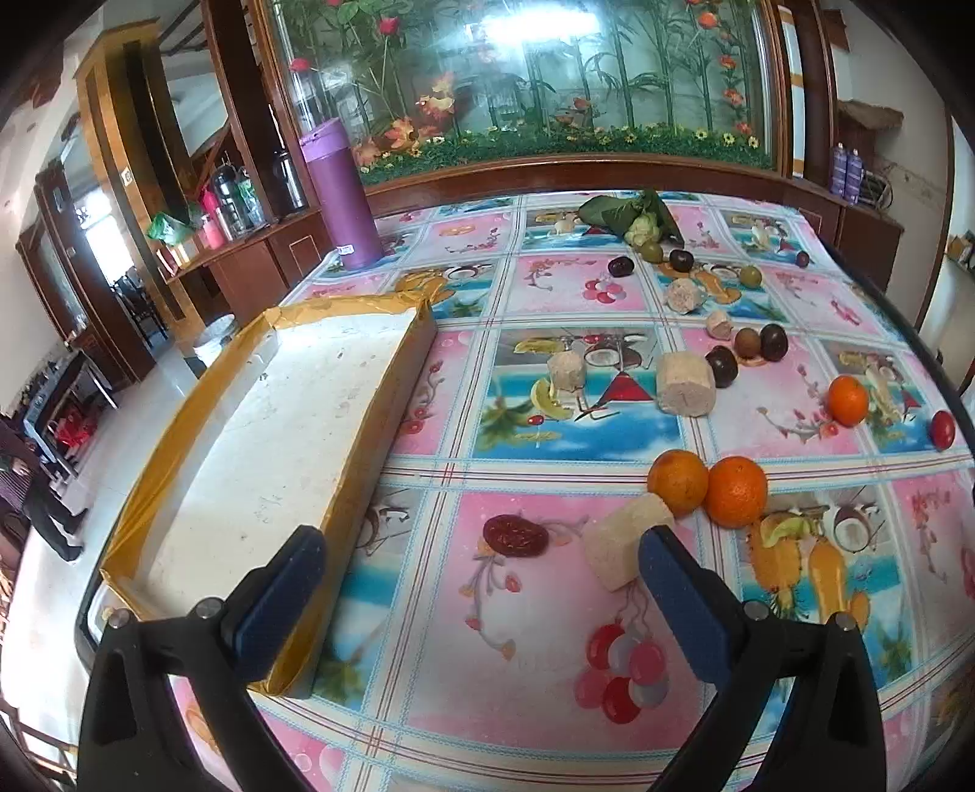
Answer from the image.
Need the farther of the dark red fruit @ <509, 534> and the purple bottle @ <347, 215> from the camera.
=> It's the purple bottle.
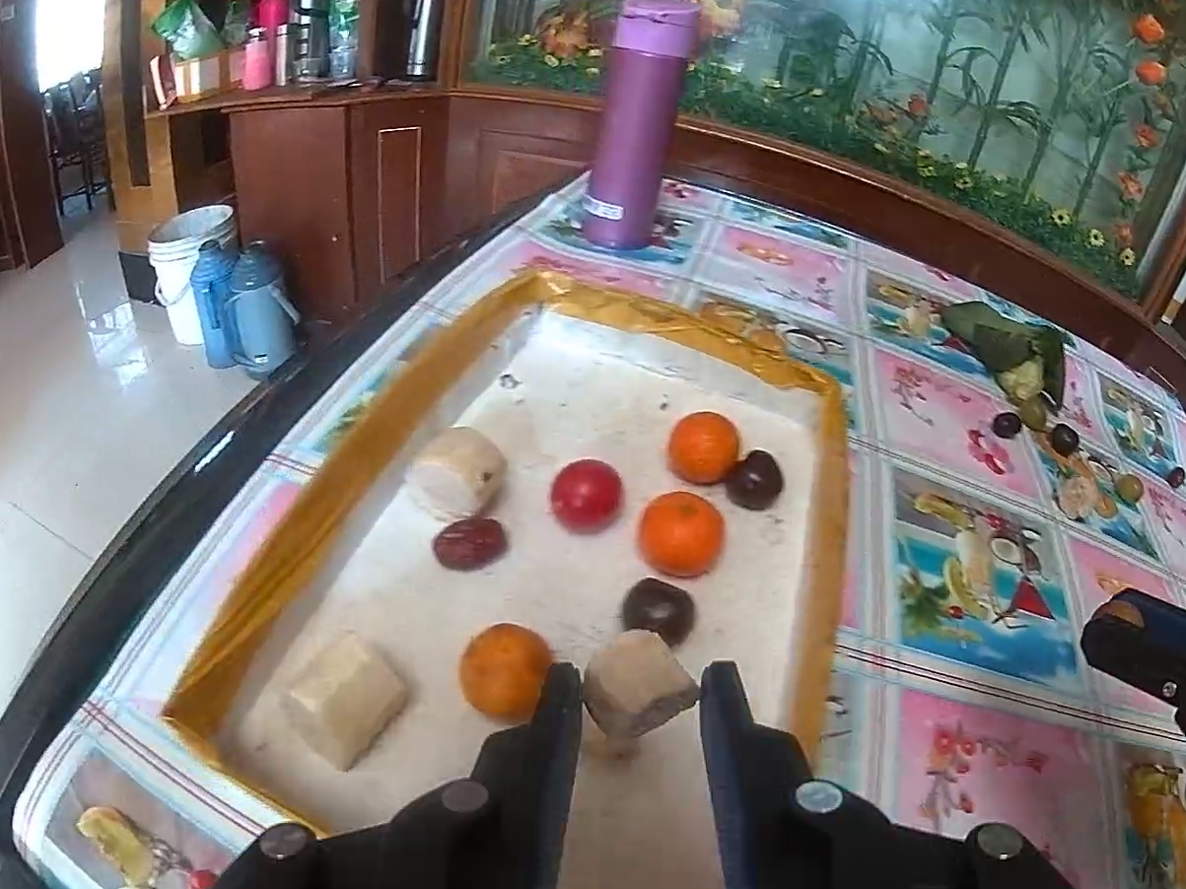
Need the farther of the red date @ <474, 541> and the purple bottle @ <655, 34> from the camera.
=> It's the purple bottle.
